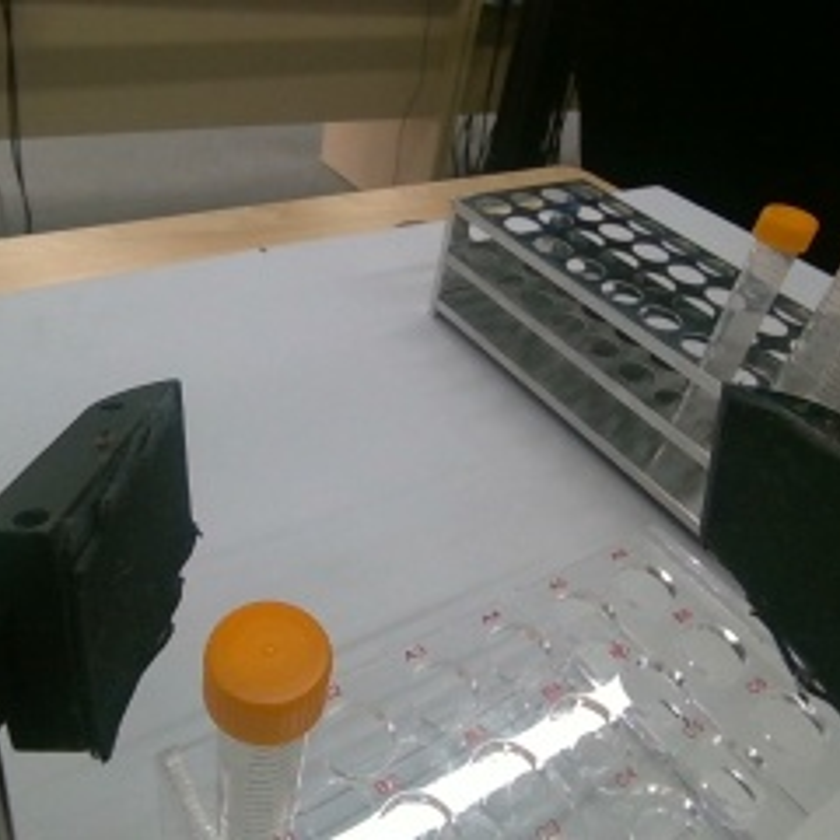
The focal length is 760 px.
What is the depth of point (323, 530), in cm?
30.8
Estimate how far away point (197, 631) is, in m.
0.263
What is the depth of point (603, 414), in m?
0.359
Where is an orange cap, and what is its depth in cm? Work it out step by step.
Pixel: (264, 687)
Opposite edges: (267, 603), (267, 743)
Span in pixels = 743 - 603 = 140 px
Physical span ≈ 2.2 cm
Depth = focal length * physical span / span in pixels = 760 * 2.2 / 140 = 11.9 cm
